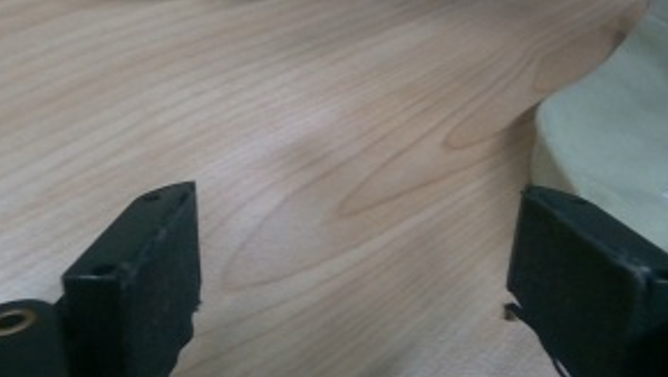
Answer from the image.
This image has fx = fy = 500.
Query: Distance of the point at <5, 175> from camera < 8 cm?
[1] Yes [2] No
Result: [2] No
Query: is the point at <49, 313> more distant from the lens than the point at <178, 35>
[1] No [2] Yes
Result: [1] No
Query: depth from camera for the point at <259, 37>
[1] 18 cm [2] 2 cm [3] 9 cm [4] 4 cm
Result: [1] 18 cm
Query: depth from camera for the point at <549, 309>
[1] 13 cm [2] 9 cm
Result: [2] 9 cm
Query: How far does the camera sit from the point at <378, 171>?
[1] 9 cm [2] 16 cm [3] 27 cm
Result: [2] 16 cm
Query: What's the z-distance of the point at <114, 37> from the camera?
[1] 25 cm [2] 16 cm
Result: [2] 16 cm
